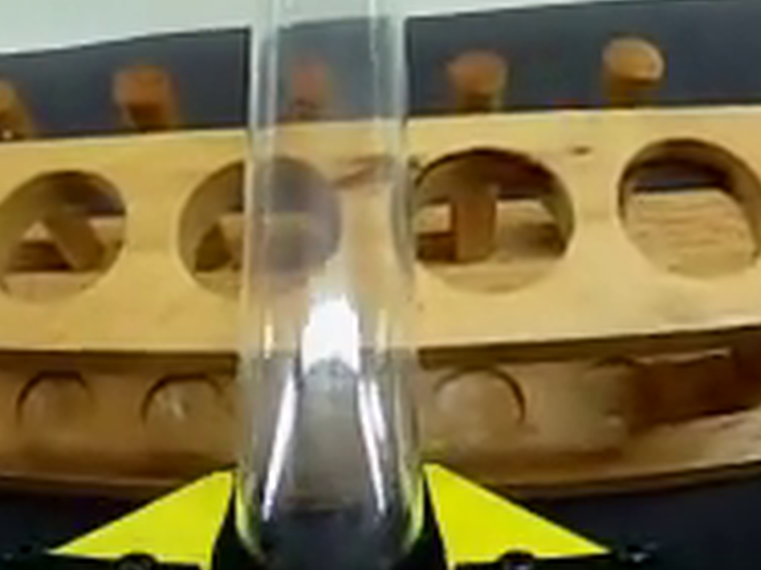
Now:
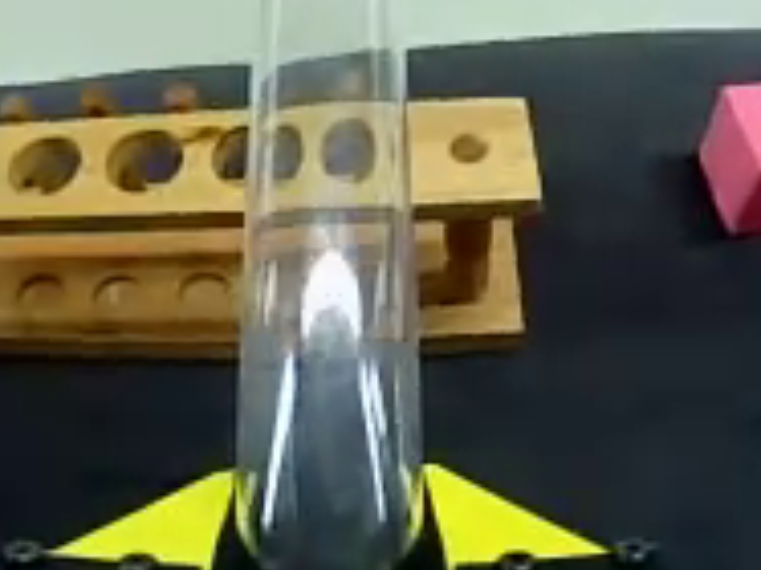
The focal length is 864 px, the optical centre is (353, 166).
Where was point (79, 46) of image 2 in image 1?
[87, 7]
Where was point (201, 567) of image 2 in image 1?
on the gripper
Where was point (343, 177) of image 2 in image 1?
moved
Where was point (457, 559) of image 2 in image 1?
on the gripper
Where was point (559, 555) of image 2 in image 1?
on the gripper
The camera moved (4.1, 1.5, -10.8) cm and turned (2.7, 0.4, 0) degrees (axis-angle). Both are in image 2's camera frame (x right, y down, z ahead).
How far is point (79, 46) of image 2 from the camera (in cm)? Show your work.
Same point in image 1: (87, 7)
Lens distortion: too large to triangulate
Depth ~ 161.1 cm
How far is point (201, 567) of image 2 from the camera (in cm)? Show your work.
Same point in image 1: it moves with the camera, so can't triangulate
Depth ~ 8.0 cm
